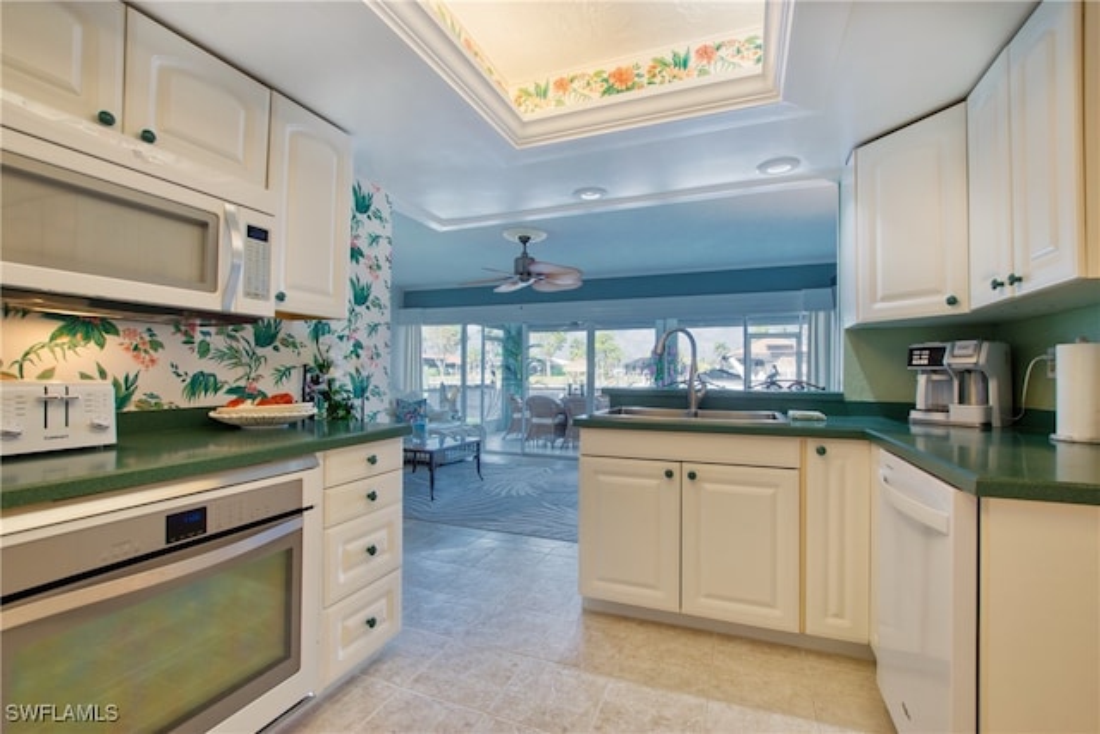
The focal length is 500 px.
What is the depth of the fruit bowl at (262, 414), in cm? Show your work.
Opposite edges: (207, 415), (315, 413)
Physical span ≈ 37.3 cm
Span in pixels = √((315 - 207)² + (415 - 413)²) = 108 px
Depth = focal length · physical span / span in pixels = 500 · 37.3 / 108 = 172.7 cm
